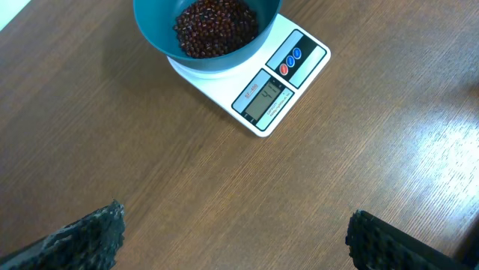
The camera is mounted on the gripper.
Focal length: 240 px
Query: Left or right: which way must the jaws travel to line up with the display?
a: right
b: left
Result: a
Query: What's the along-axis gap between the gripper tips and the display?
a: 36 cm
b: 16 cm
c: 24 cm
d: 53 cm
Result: c
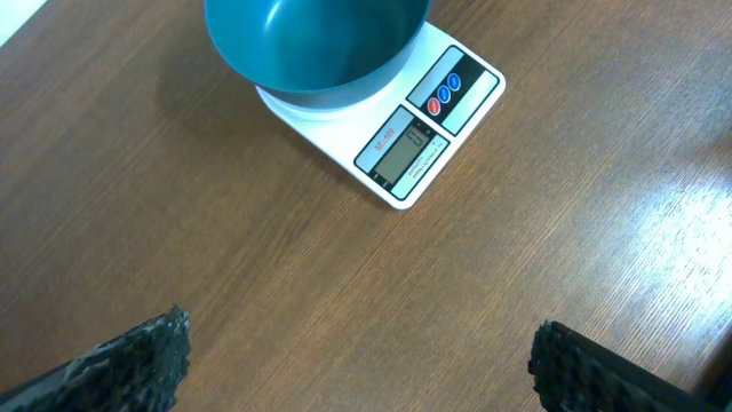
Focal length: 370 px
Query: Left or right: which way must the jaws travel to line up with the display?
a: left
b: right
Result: b
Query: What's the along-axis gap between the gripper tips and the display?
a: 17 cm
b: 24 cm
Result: b
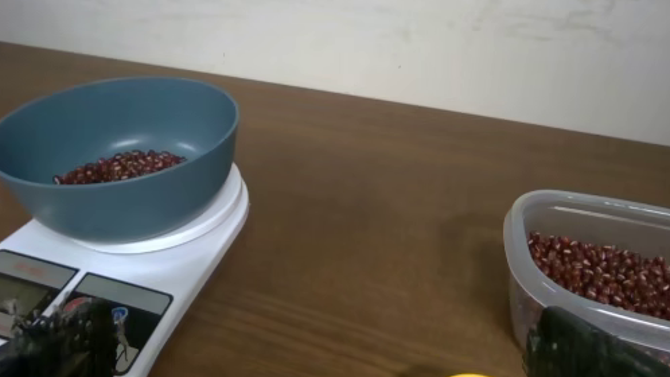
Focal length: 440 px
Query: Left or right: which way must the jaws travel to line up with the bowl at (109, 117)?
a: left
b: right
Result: a
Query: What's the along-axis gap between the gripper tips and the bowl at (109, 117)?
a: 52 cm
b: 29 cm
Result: b
